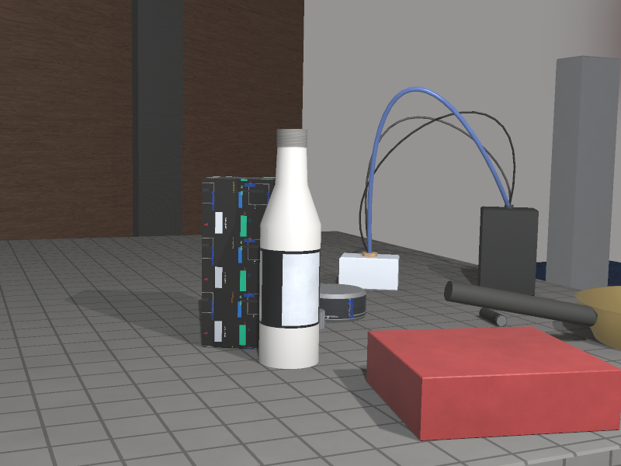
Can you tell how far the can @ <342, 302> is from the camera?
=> 990 millimeters.
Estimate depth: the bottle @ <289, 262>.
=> 774 millimeters.
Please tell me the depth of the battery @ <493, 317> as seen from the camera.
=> 995 millimeters.
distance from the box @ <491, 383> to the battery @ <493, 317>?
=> 402 millimeters.
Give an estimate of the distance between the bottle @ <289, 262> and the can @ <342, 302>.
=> 232 millimeters.
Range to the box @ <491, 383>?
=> 604 millimeters.
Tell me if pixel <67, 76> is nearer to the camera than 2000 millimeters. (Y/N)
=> N.
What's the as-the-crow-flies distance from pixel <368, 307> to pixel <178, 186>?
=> 2298 millimeters.
